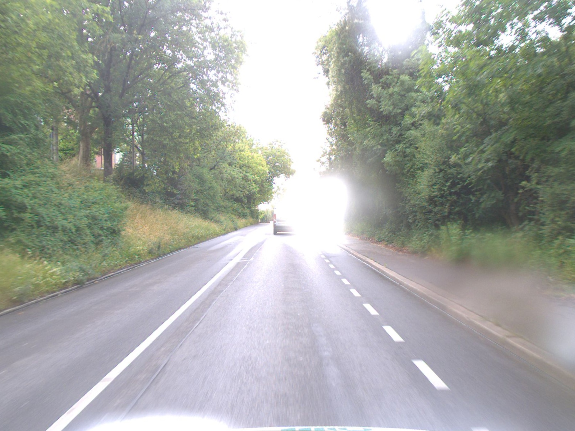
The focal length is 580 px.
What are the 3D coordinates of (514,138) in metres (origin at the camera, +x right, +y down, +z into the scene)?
(4.82, -1.57, 12.28)

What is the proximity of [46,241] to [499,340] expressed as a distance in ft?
36.8

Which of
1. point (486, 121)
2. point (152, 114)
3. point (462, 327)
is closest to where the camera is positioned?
point (462, 327)

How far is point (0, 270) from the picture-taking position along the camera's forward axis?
11.8 meters

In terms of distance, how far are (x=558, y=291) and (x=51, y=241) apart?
11355 millimetres

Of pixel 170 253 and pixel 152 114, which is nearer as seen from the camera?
pixel 170 253

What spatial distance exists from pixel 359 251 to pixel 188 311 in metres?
14.3

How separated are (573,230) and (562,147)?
1686 mm

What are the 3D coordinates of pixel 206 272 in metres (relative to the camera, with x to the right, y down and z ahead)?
(-2.26, 1.51, 16.12)

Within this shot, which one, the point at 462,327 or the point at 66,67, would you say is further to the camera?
the point at 66,67

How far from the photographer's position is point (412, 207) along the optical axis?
837 inches

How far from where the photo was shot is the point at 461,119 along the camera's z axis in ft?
57.3

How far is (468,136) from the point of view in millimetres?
16143

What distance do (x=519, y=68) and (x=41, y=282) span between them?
10902 millimetres

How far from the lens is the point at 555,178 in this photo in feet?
38.7

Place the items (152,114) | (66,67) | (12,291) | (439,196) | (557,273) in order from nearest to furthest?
1. (557,273)
2. (12,291)
3. (439,196)
4. (66,67)
5. (152,114)

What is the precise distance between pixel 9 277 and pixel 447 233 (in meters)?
11.6

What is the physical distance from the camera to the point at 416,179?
68.3 feet

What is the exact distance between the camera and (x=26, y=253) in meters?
13.9

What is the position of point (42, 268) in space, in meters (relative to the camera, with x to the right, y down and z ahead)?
(-5.47, 1.12, 13.03)

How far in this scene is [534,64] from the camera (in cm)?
1166

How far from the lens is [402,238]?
22.8 metres

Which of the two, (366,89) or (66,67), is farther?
(366,89)
